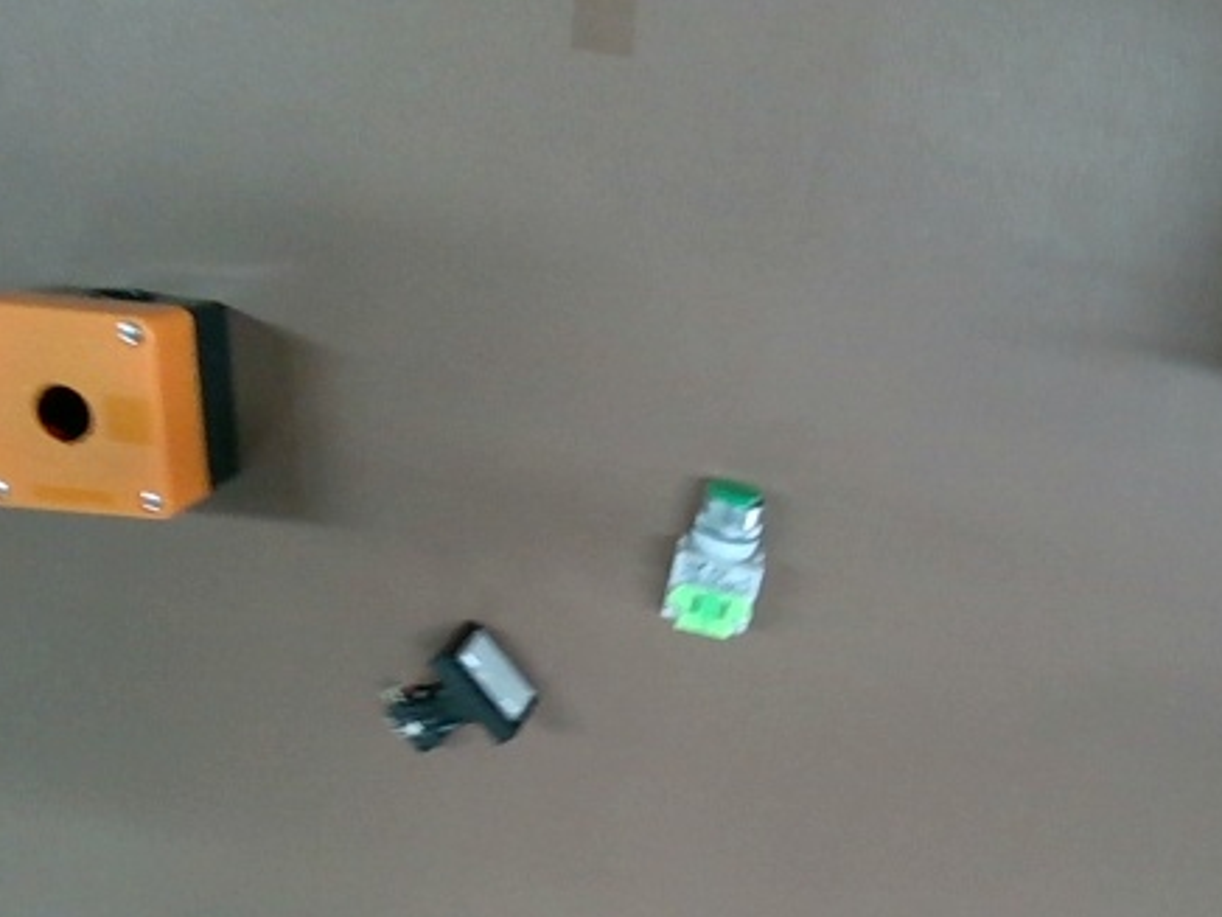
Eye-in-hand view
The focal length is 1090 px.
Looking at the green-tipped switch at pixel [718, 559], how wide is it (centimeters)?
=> About 3.9 centimeters.
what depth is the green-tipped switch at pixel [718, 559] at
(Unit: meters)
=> About 0.467 meters.
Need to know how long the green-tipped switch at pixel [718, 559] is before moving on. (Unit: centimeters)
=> About 6.9 centimeters.
